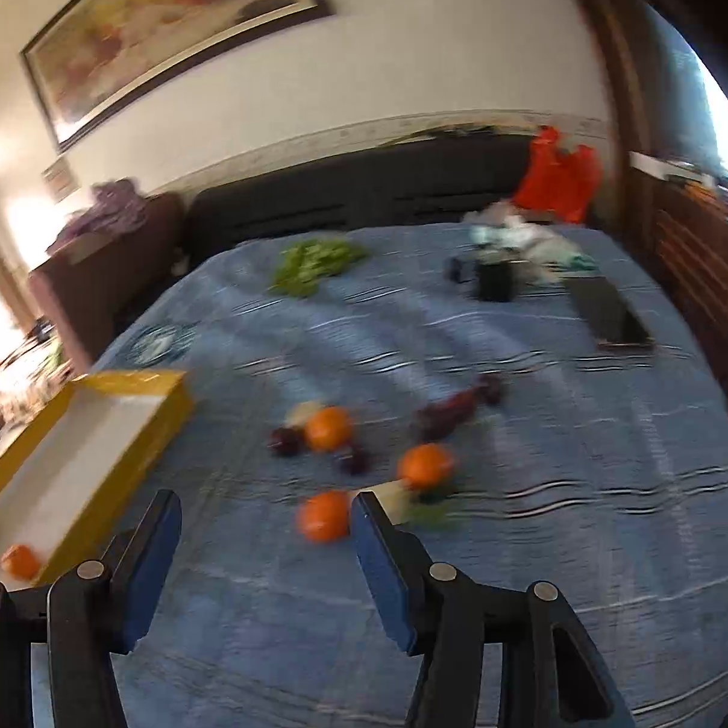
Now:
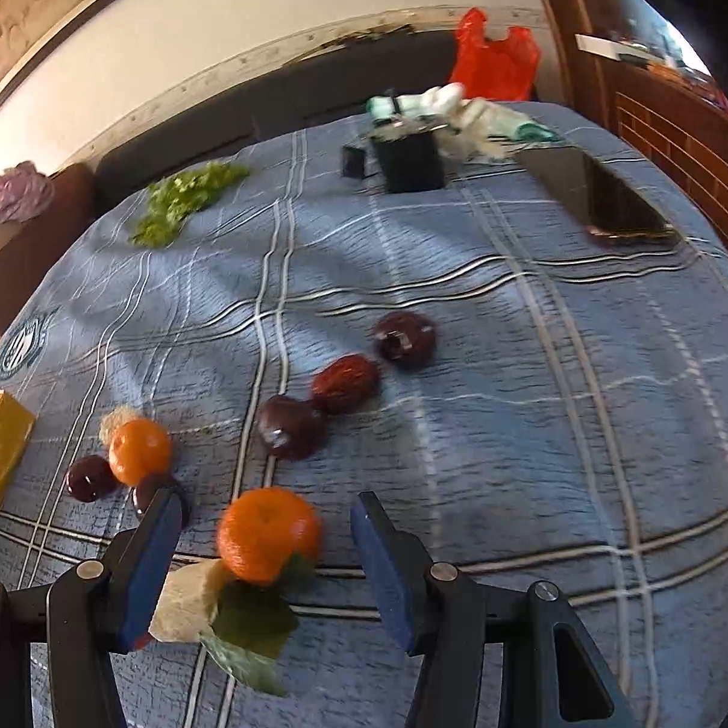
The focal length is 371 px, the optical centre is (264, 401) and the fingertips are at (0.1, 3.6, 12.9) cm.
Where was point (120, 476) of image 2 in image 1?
[317, 440]
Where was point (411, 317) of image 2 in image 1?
[494, 377]
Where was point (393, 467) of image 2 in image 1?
[483, 448]
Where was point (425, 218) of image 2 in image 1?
[502, 321]
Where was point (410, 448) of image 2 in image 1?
[492, 440]
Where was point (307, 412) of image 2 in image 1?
[444, 415]
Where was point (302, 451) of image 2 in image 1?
[439, 435]
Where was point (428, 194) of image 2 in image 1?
[504, 305]
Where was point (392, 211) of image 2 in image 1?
[482, 314]
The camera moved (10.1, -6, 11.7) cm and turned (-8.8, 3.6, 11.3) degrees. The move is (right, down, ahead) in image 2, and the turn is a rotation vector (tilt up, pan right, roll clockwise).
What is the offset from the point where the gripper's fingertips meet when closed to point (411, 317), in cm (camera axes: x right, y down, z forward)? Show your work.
In image 1: (494, 377)
Lens distortion: too large to triangulate
Estimated depth ≈ 15.2 cm
Right of the camera ≈ 6.5 cm
Down from the camera ≈ -3.7 cm
From the fingertips = (right, down, depth) - fingertips = (6.5, -3.7, 15.2) - (0.1, 3.6, 12.9) = (6.4, -7.3, 2.3) cm
Between the fingers? no
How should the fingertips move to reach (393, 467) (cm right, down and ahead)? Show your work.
In image 1: (483, 448)
Lens distortion: large, but it mostly cancels out here
Corrected for the turn = (483, 448) rotated by (8.8, -3.6, -11.3) degrees = (452, 350)
Shift in y = 350 - 467 = -117 px
Pixels from centre = 350 - 401 = -51 px
Depth = (focal length * move down - pixels from centre * move ahead) / shift = (371 * (-6) - (-51) * 11.7) / (-117) = (-2226 - (-596.7)) / (-117) = -1629.3 / (-117) = 13.9 cm
Right of the camera ≈ 5.1 cm
Down from the camera ≈ 2.6 cm
From the fingertips = (right, down, depth) - fingertips = (5.1, 2.6, 13.9) - (0.1, 3.6, 12.9) = (5.0, -1.0, 1.0) cm
Between the fingers? no
